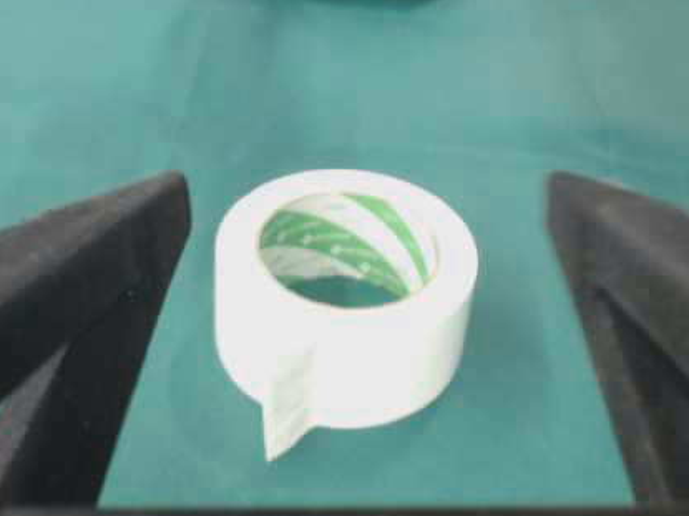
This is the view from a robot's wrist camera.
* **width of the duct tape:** 11 cm
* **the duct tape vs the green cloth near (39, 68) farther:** the green cloth
